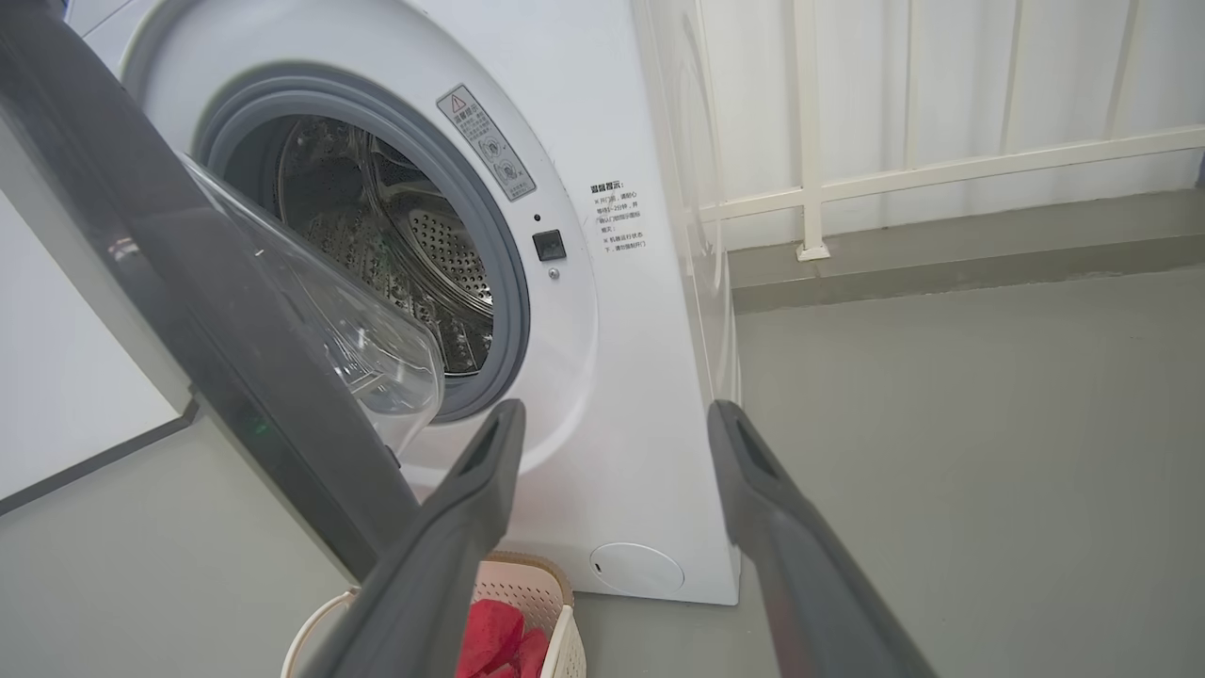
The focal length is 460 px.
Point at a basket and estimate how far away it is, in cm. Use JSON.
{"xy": [521, 580], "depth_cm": 48.0}
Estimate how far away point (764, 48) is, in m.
0.888
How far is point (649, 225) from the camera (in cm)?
29.3
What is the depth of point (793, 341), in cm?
93.4
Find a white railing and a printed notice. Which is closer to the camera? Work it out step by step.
White railing: at (1115, 147), depth ≈ 83.3 cm
Printed notice: at (457, 104), depth ≈ 29.8 cm
Compare the depths: 29.8 < 83.3
Closer to the camera: printed notice
